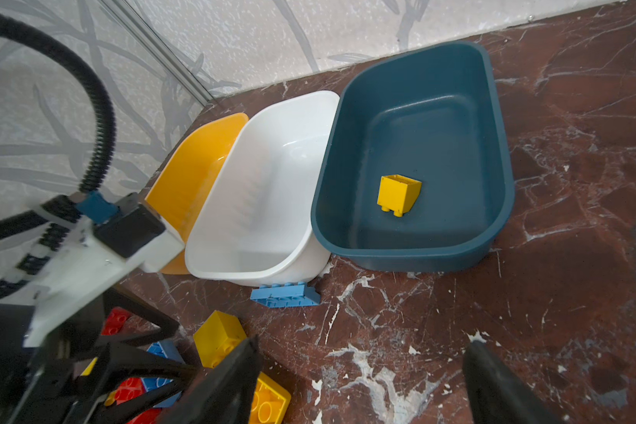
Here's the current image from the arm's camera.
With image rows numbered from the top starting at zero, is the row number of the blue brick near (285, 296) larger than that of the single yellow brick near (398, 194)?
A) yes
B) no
A)
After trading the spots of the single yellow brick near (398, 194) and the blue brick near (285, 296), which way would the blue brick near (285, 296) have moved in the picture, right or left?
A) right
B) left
A)
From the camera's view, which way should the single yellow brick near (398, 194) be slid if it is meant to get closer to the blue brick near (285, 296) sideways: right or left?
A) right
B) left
B)
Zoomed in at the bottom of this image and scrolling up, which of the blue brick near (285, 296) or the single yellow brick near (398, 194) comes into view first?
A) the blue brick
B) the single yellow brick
A)
